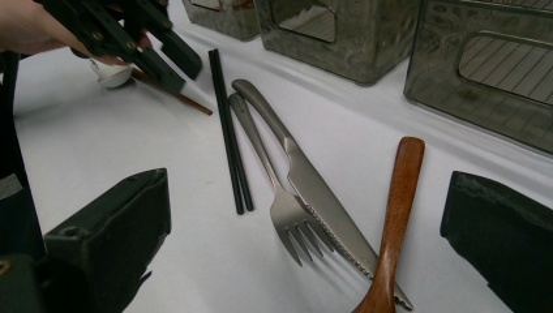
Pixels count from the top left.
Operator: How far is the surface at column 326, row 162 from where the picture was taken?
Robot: Approximately 198 mm.
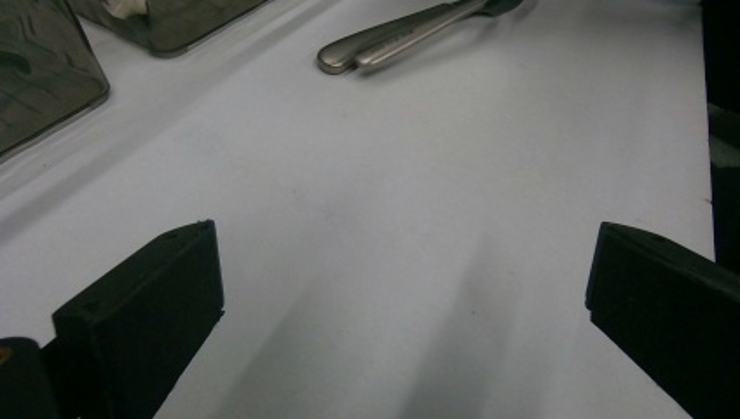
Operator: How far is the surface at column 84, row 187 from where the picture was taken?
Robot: Approximately 137 mm.
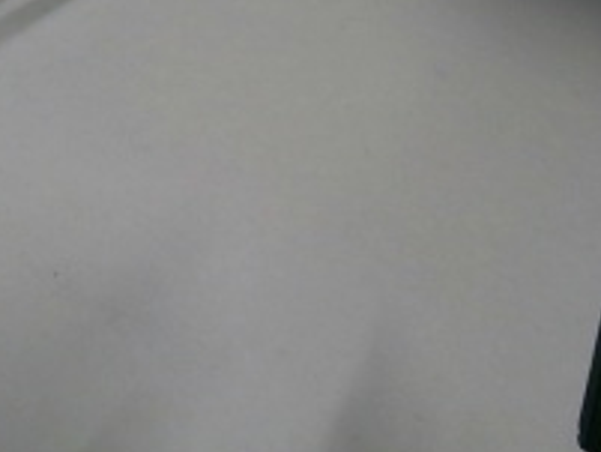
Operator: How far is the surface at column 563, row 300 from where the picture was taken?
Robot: Approximately 185 mm.
